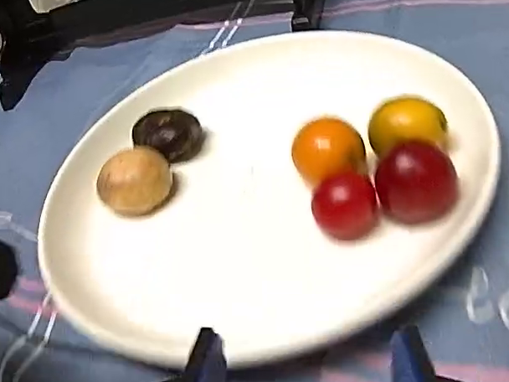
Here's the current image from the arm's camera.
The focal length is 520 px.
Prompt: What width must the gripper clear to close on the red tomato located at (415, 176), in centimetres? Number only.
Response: 3.6

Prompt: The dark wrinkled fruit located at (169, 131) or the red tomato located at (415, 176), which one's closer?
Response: red tomato

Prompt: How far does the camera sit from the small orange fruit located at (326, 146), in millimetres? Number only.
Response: 254

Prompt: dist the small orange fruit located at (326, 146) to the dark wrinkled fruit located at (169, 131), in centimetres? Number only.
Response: 11.3

